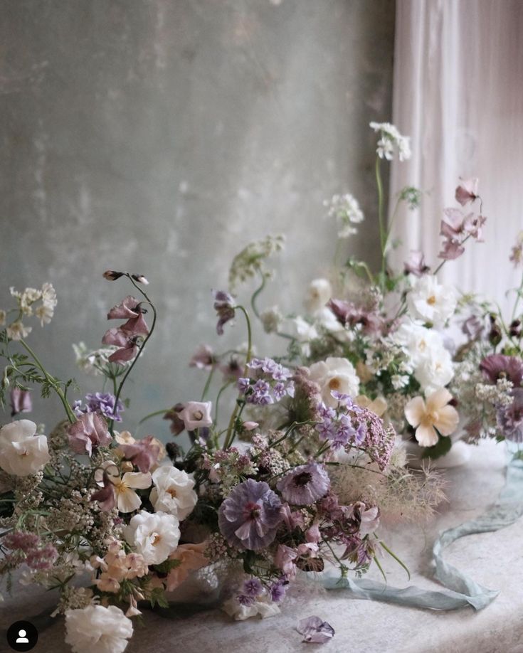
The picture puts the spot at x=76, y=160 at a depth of 1.6 m.
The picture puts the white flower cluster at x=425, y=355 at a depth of 1.4 m.
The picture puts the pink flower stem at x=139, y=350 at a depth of 1.3 m.
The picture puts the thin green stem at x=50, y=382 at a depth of 1.2 m.
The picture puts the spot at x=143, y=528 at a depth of 1.1 m.
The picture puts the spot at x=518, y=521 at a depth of 1.4 m.
